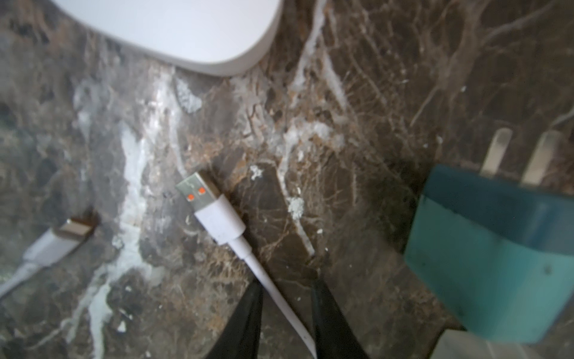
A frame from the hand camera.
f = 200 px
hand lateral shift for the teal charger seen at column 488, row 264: 61 millimeters to the right
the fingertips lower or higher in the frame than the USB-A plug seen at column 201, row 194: lower
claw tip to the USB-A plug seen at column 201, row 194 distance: 59 millimeters
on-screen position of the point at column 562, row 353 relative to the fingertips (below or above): below
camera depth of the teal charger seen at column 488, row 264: 61 millimeters
